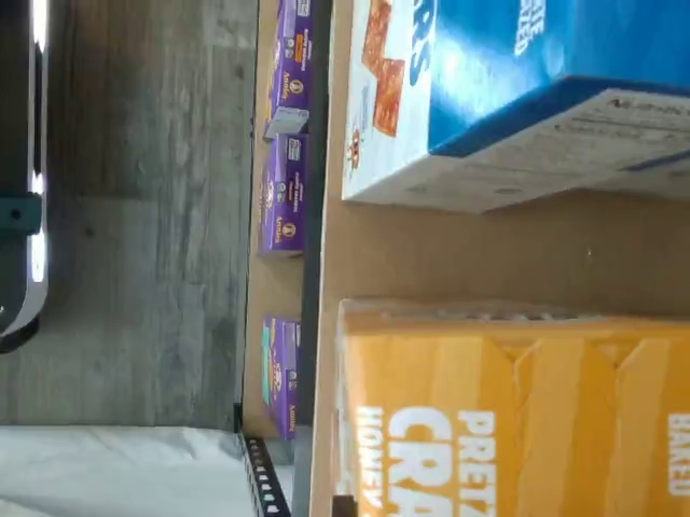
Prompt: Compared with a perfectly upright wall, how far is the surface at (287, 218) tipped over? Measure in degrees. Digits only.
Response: 88

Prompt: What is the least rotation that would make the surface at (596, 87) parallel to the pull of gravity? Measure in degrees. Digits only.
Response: 0

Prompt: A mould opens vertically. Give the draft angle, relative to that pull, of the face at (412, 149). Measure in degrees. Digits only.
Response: 0

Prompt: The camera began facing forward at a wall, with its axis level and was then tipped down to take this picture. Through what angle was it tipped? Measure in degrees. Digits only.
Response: 79

